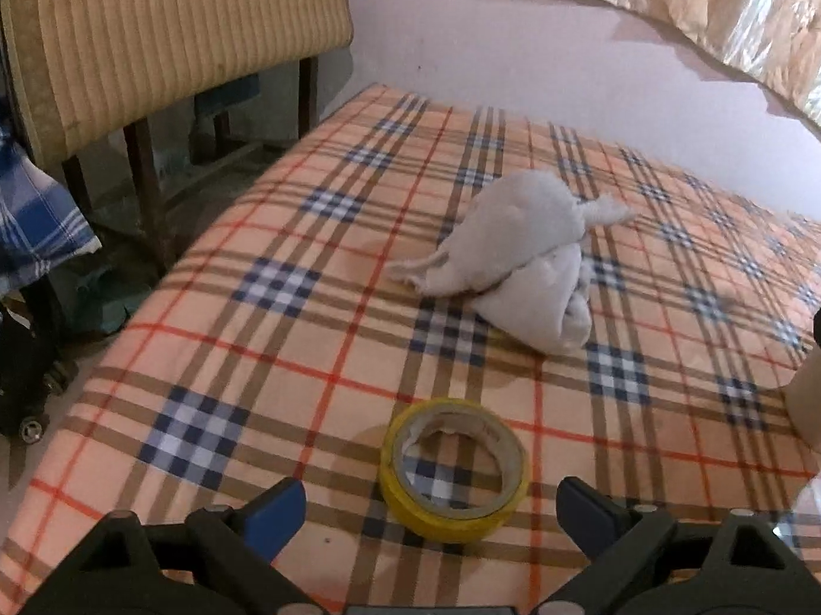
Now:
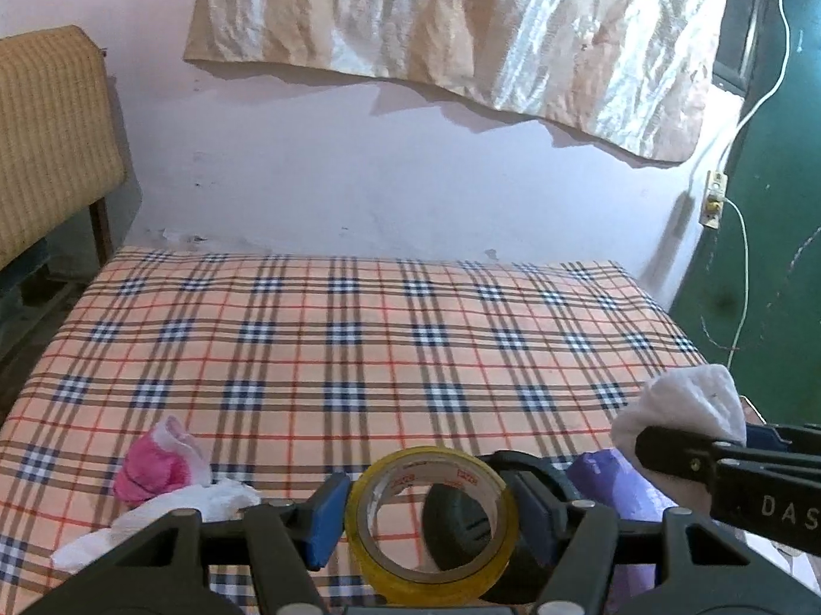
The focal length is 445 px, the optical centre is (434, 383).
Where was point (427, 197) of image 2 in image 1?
[649, 129]
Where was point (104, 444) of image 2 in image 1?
[429, 206]
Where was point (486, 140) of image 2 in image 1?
[710, 90]
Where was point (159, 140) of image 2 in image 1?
[383, 18]
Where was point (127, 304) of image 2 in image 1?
[412, 116]
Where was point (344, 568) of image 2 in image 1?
[723, 372]
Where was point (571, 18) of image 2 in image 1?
[792, 0]
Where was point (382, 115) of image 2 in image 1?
[617, 41]
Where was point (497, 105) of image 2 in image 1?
[725, 60]
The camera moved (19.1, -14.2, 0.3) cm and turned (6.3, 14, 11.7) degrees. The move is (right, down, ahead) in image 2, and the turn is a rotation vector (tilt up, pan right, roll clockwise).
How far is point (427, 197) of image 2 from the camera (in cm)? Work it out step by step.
Same point in image 1: (649, 129)
Lens distortion: too large to triangulate
Estimated depth: about 104.3 cm
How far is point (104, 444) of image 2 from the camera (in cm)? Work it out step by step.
Same point in image 1: (429, 206)
Lens distortion: too large to triangulate
Estimated depth: about 31.6 cm
